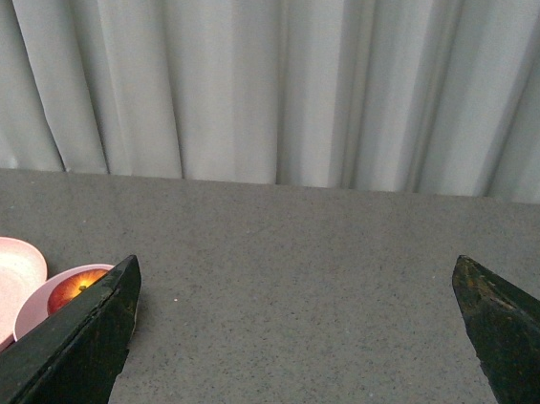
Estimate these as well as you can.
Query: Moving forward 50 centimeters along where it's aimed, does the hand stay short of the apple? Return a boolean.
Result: False
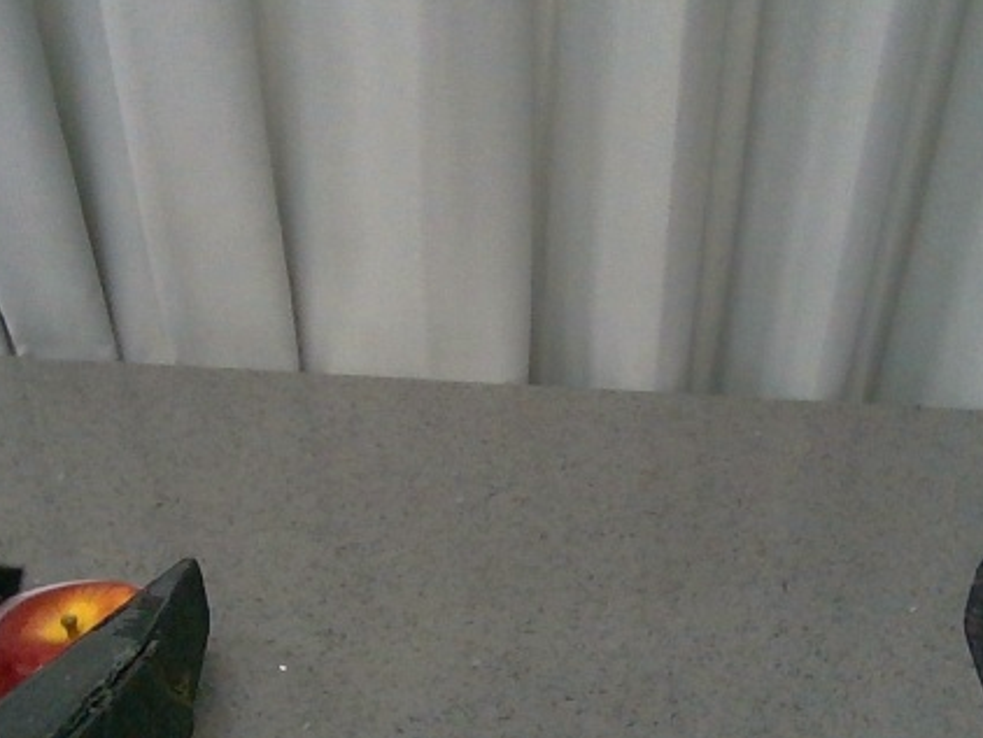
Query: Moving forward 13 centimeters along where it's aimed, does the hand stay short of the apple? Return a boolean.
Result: True
